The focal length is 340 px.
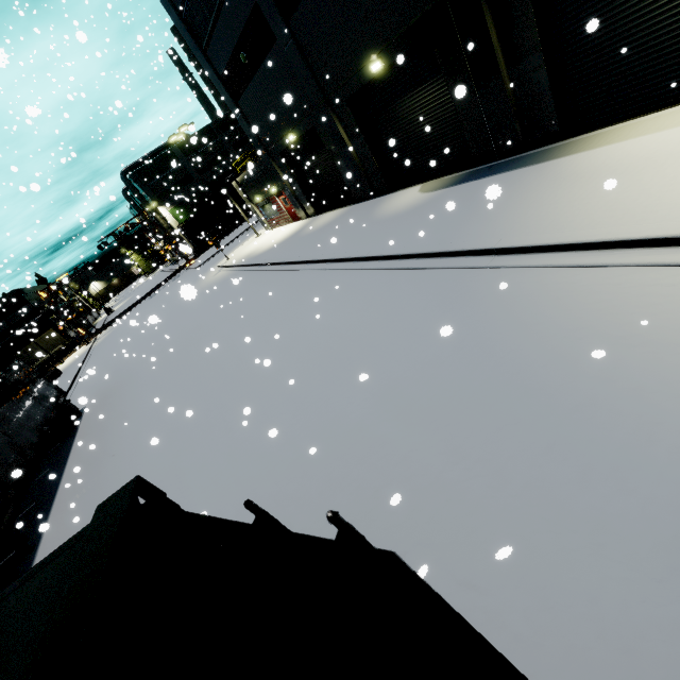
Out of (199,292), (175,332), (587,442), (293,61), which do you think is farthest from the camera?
(199,292)

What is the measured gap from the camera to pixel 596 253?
604 centimetres

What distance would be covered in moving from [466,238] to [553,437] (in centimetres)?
598

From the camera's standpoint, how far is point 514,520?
3.74 metres

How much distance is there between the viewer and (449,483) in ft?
14.6

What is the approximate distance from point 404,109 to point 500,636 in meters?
15.9

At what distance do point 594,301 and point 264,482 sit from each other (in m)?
6.47

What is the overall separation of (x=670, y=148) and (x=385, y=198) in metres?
11.1

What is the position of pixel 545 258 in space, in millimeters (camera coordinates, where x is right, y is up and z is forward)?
(4046, 1600, 6691)

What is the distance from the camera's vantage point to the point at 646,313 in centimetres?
471

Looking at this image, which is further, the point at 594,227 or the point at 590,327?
the point at 594,227

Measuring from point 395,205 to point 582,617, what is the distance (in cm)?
1424

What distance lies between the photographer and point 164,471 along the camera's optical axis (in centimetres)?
887

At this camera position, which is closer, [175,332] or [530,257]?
[530,257]

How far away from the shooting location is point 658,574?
2.88 m

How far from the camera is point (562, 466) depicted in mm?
3867

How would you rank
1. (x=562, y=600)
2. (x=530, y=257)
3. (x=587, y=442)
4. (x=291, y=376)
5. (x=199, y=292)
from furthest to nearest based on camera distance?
(x=199, y=292)
(x=291, y=376)
(x=530, y=257)
(x=587, y=442)
(x=562, y=600)

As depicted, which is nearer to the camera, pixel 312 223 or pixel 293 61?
pixel 293 61

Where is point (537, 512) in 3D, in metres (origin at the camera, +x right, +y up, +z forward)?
(2.13, -1.86, 3.67)

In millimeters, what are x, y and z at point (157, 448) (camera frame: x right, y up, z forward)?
(-5405, -3231, 10086)

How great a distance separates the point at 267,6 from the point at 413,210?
10695 mm

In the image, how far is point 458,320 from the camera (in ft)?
22.5

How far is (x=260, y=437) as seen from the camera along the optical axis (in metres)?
7.61
